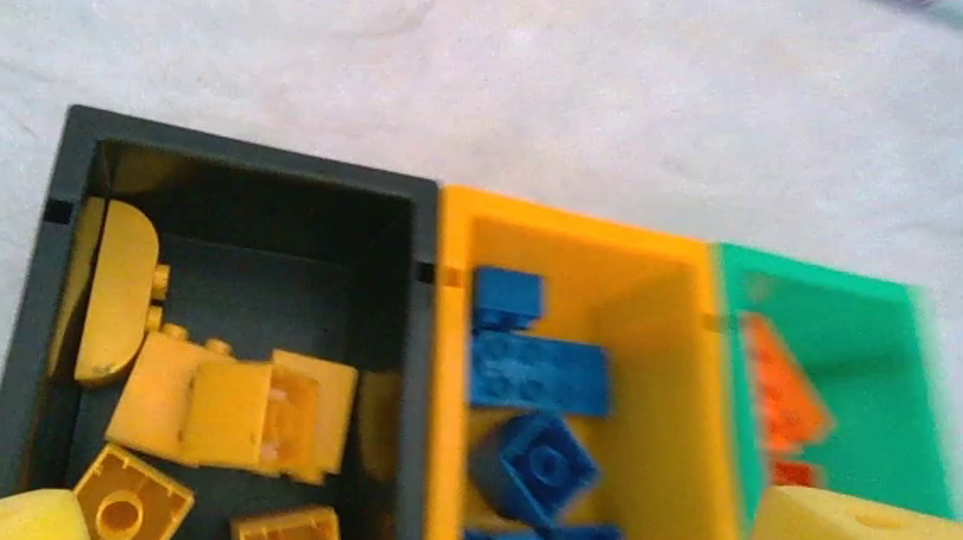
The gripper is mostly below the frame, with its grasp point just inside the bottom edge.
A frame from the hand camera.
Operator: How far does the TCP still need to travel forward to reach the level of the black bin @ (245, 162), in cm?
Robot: 13.7 cm
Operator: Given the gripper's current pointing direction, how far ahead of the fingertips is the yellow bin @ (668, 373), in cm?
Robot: 15.4 cm
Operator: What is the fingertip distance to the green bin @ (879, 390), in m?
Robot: 0.305 m
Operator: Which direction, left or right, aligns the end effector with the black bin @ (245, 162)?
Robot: left
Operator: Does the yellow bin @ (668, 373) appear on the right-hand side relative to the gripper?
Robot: yes
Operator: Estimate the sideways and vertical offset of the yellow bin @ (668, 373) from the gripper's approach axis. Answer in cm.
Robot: right: 10.3 cm, down: 8.1 cm
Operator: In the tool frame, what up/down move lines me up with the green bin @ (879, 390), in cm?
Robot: down: 11.1 cm
